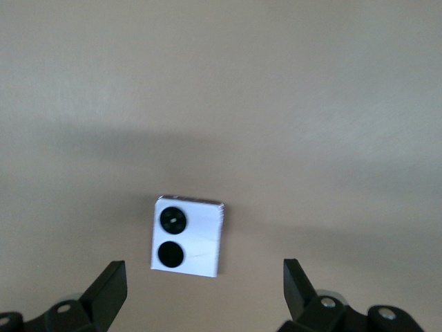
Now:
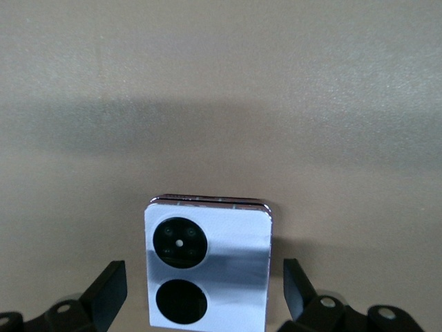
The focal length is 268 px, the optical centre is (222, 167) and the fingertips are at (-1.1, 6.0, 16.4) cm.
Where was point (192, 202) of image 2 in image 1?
[182, 199]
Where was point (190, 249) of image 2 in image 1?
[178, 224]
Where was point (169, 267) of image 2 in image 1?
[166, 234]
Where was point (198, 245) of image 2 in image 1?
[183, 222]
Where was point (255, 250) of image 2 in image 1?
[212, 226]
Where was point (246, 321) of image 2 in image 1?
[204, 267]
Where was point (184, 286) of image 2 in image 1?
[173, 244]
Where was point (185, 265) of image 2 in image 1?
[175, 233]
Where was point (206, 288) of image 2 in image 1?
[185, 246]
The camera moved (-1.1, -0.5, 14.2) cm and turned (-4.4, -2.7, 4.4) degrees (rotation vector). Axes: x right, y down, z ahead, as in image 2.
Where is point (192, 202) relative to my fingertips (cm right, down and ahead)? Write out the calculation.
In image 1: (182, 199)
Lens distortion: small
Without the rotation = (182, 199) rotated by (4.4, 2.7, -4.4) degrees = (197, 181)
Shift in y = 181 − 202 = -21 px
Pixels from centre = 181 − 167 = 14 px
Depth = (focal length × move down − pixels from centre × move ahead) ÷ shift = (268 × (-0.5) − 14 × 14.2) ÷ (-21) = (-134 − 198.8) ÷ (-21) = -332.8 ÷ (-21) = 15.8 cm
Right of the camera = (x − centre x) × depth ÷ focal length = (192 − 222) × 15.8 ÷ 268 = -1.8 cm
Down from the camera = (y − centre y) × depth ÷ focal length = (202 − 167) × 15.8 ÷ 268 = 2.1 cm
Offset = (right, down, depth) − fingertips = (-1.8, 2.1, 15.8) − (-1.1, 6.0, 16.4) = (-0.7, -3.9, -0.6) cm
Is that point where the fingertips would close? no
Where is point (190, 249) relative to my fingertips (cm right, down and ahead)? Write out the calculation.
In image 1: (178, 224)
Lens distortion: small
Without the rotation = (178, 224) rotated by (4.4, 2.7, -4.4) degrees = (195, 205)
Shift in y = 205 − 249 = -44 px
Pixels from centre = 205 − 167 = 38 px
Depth = (focal length × move down − pixels from centre × move ahead) ÷ shift = (268 × (-0.5) − 38 × 14.2) ÷ (-44) = (-134 − 539.6) ÷ (-44) = -673.6 ÷ (-44) = 15.3 cm
Right of the camera = (x − centre x) × depth ÷ focal length = (190 − 222) × 15.3 ÷ 268 = -1.8 cm
Down from the camera = (y − centre y) × depth ÷ focal length = (249 − 167) × 15.3 ÷ 268 = 4.7 cm
Offset = (right, down, depth) − fingertips = (-1.8, 4.7, 15.3) − (-1.1, 6.0, 16.4) = (-0.7, -1.3, -1.1) cm
Is that point where the fingertips would close? maybe
